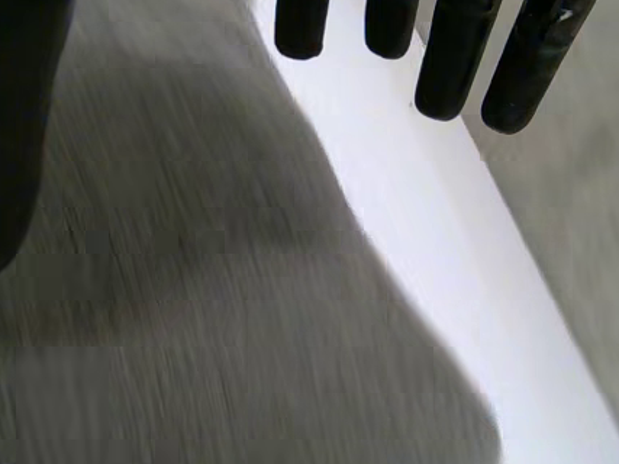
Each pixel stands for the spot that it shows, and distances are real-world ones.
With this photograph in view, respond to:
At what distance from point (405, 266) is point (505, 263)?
0.17 metres

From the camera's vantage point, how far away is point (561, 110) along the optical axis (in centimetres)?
58.8

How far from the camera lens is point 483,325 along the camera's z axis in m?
0.46

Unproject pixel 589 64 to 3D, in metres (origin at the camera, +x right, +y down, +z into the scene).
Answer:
(0.278, -0.167, 0.573)

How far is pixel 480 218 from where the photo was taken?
0.55m

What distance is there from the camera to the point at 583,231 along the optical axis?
581 millimetres

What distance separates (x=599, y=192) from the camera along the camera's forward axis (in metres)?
0.57

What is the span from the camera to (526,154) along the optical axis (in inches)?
23.99

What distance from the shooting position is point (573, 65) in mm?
580

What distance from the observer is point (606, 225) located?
0.57 metres

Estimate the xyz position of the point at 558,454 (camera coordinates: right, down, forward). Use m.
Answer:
(0.198, 0.176, 0.459)

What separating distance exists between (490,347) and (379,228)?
0.14 meters

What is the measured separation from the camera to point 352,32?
0.53 meters

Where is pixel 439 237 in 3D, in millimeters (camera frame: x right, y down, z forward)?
(108, 4, 477)

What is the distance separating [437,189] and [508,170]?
15.1cm
